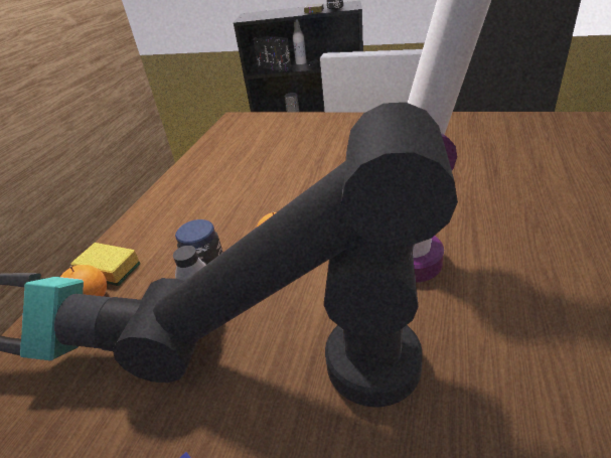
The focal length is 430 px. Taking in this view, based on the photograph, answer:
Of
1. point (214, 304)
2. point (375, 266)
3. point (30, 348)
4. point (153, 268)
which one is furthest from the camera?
point (153, 268)

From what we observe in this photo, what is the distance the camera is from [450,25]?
45.1cm

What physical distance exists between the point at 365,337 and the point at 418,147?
0.222 metres

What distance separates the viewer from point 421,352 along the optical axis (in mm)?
498

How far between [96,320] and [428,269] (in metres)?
0.438

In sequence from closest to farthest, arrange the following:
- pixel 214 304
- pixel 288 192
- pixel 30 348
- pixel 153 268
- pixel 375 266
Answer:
pixel 375 266 < pixel 214 304 < pixel 30 348 < pixel 153 268 < pixel 288 192

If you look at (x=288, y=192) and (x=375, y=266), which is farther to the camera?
(x=288, y=192)

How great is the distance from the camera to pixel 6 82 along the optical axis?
868mm

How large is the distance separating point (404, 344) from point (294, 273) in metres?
0.185

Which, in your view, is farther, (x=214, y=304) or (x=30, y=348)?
(x=30, y=348)

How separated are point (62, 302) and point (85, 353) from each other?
10.6 centimetres

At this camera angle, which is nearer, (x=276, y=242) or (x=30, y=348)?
(x=276, y=242)

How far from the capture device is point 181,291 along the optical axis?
18.73 inches

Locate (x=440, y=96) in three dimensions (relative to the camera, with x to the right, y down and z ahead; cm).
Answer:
(15.3, -15.0, 48.8)

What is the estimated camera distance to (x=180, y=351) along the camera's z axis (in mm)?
491

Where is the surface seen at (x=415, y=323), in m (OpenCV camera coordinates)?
(0.145, 0.125, 0.573)

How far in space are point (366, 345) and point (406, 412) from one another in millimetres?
94

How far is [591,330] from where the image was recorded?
534mm

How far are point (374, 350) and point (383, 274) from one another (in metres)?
0.126

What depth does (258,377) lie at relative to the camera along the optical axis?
0.534 metres

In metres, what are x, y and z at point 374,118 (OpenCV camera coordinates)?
(0.058, -0.093, 0.362)

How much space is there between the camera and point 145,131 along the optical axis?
4.236ft

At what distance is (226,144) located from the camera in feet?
3.570
